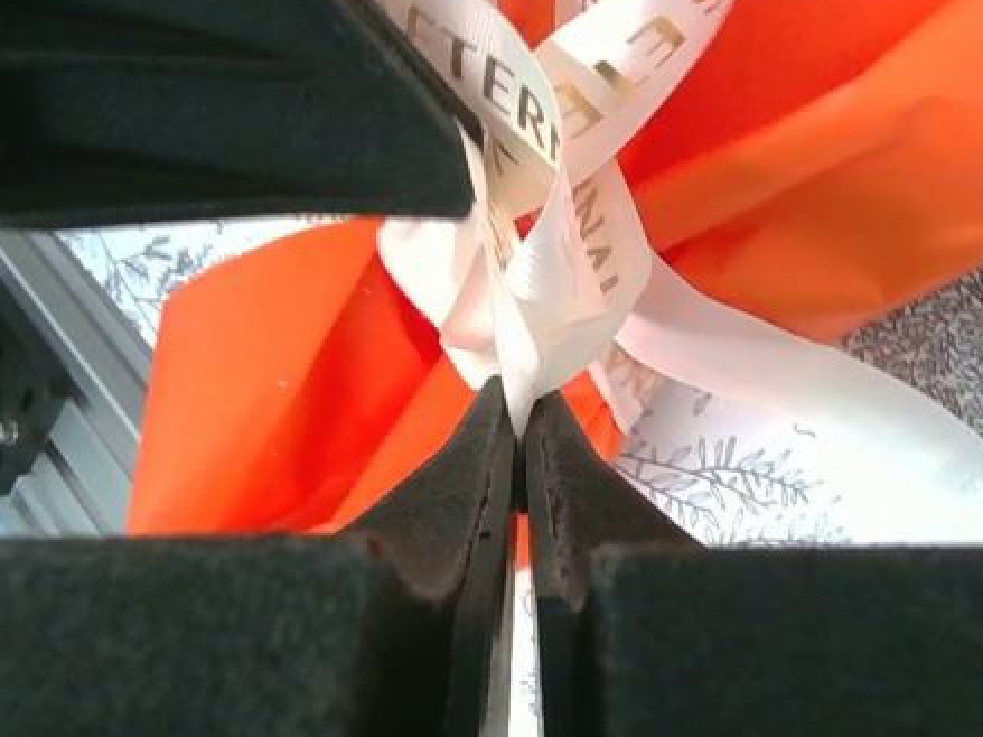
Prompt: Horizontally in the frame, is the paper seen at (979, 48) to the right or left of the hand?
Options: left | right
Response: right

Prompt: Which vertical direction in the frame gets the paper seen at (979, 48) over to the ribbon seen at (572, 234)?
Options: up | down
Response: down

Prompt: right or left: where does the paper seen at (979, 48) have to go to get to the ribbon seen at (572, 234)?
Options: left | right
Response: left

